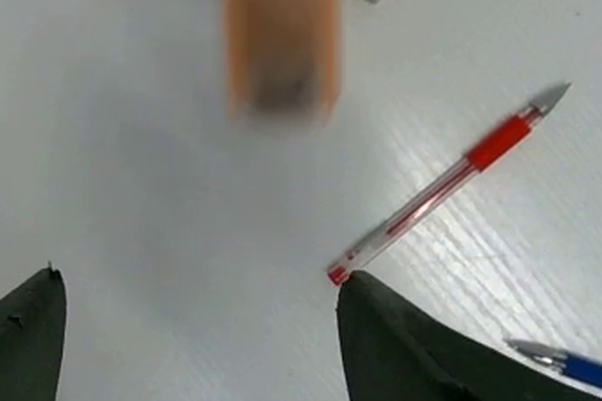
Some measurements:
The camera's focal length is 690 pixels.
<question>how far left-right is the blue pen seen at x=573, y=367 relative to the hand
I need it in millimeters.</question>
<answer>165 mm right.</answer>
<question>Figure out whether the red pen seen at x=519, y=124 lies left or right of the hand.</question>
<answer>Right.</answer>
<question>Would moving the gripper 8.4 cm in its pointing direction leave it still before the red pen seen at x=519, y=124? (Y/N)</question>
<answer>Y.</answer>
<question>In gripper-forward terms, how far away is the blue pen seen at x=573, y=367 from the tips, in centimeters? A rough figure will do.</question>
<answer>Approx. 6 cm.</answer>
